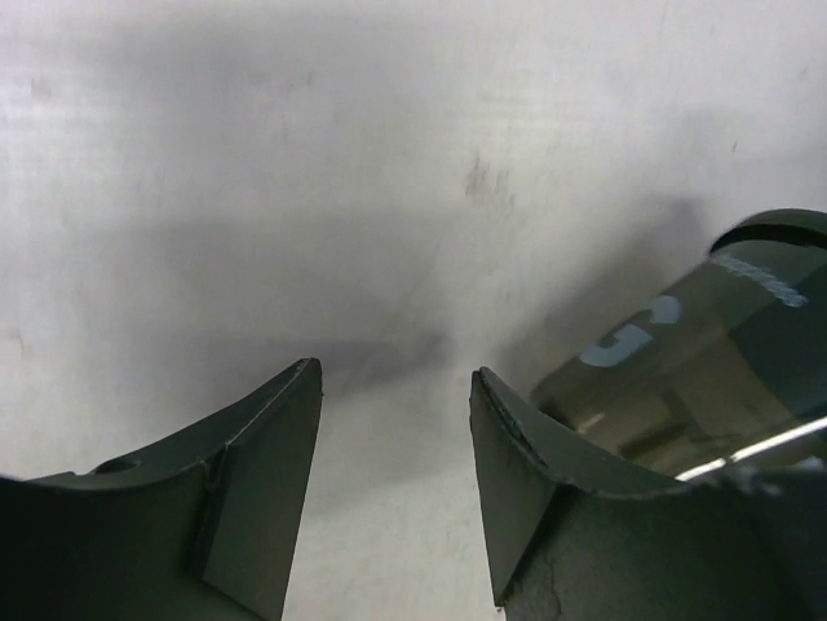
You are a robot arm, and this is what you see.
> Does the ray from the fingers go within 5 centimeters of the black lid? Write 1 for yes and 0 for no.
0
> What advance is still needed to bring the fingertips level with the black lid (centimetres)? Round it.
3 centimeters
